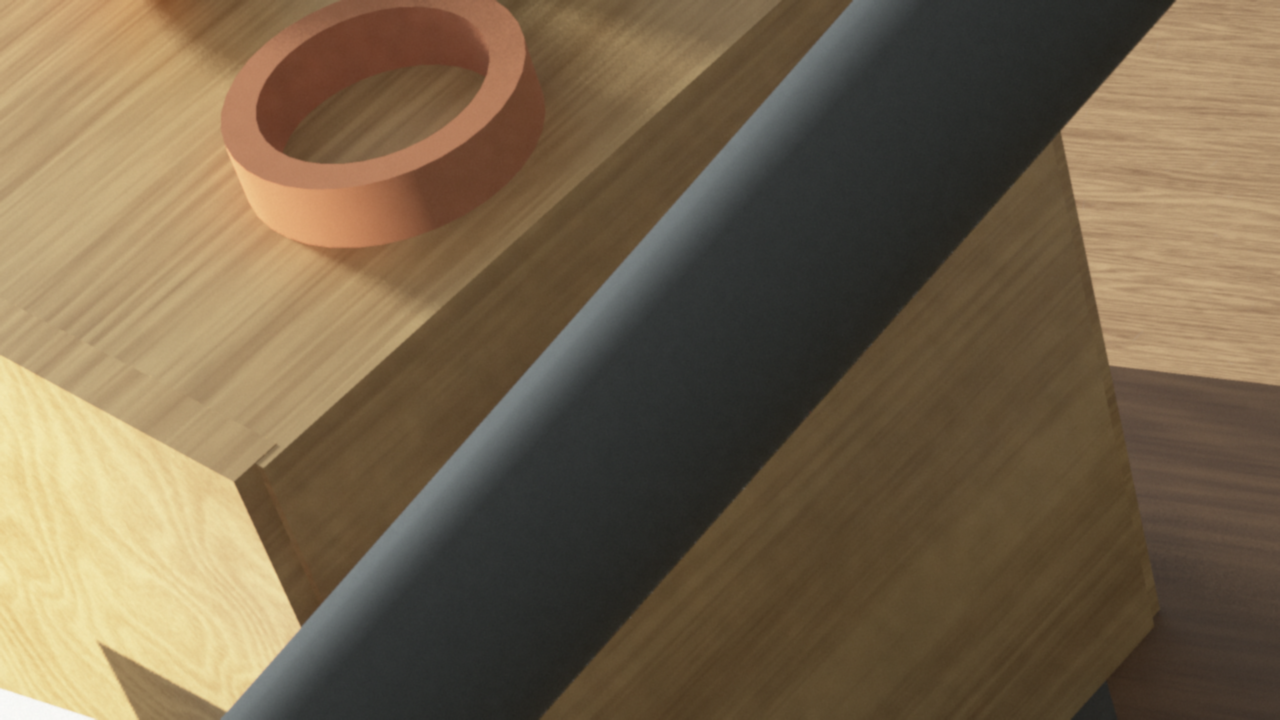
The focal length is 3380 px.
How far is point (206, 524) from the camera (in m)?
1.008
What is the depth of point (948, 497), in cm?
123.9
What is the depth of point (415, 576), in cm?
65.7
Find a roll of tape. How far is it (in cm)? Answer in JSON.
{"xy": [405, 176], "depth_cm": 101.5}
